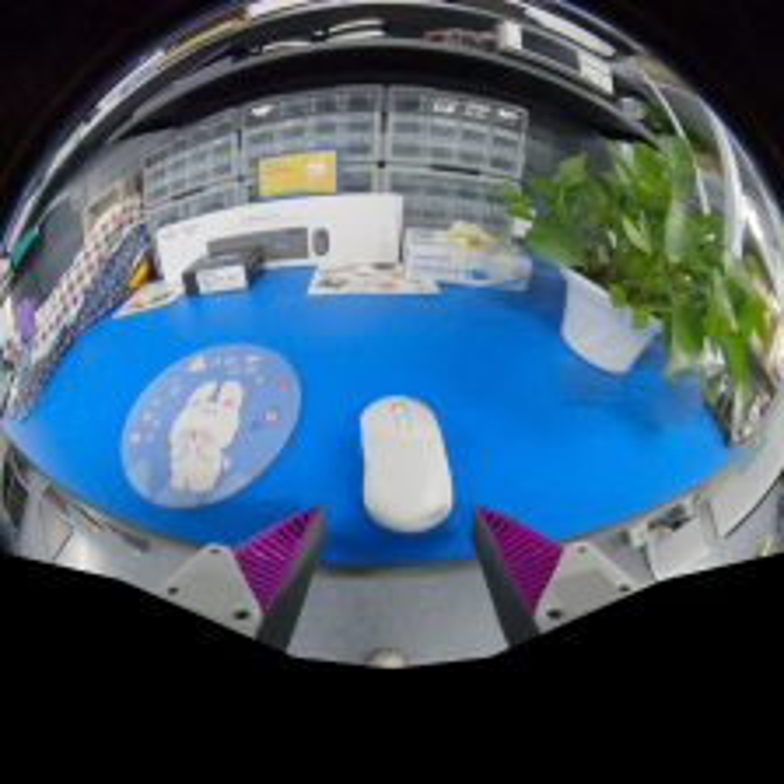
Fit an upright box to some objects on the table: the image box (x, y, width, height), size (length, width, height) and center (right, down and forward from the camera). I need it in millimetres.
1. white computer mouse: [360, 396, 92, 136]; [110, 57, 30]; [8, 51, 221] mm

